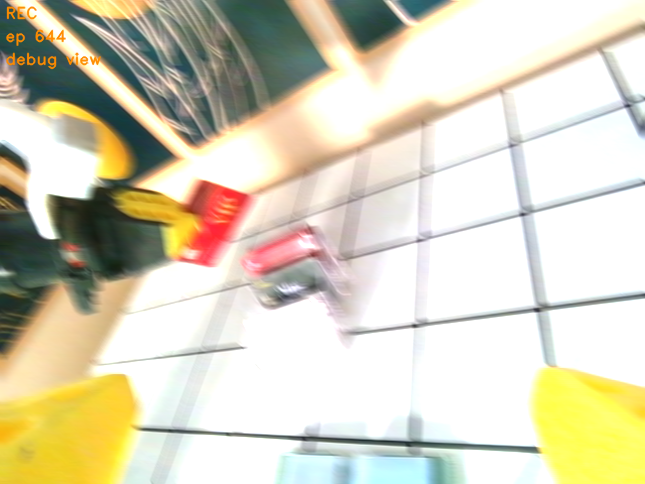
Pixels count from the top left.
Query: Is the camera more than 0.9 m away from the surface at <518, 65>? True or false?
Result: False.
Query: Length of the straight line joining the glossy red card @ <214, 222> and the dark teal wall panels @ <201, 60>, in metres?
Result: 0.346 m.
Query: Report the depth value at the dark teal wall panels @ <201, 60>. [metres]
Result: 0.573 m.
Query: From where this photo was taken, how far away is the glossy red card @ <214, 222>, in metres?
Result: 0.347 m.
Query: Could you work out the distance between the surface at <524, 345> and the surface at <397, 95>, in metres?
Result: 0.386 m.
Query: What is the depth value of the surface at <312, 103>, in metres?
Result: 0.591 m.
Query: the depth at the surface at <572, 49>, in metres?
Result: 0.460 m.
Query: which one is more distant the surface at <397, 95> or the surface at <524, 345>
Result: The surface at <397, 95>.
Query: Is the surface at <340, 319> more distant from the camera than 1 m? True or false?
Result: False.
